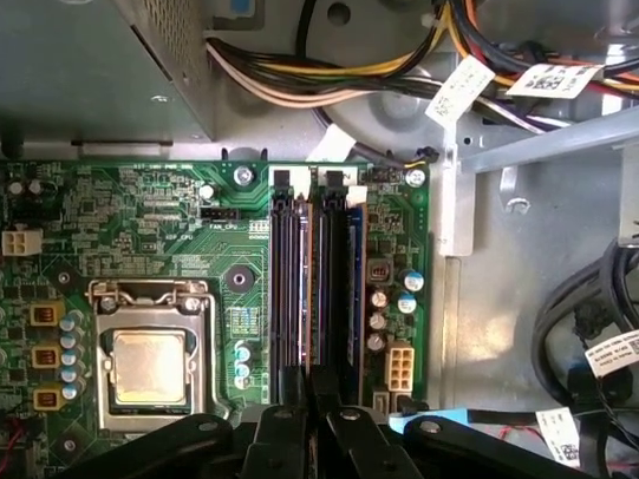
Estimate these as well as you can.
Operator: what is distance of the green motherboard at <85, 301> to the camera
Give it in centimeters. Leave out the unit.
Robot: 19.9
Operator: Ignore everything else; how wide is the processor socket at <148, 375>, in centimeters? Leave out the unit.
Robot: 3.0
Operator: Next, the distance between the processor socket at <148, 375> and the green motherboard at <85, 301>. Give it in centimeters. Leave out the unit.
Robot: 4.2
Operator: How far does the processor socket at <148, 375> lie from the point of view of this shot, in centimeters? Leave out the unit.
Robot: 19.8
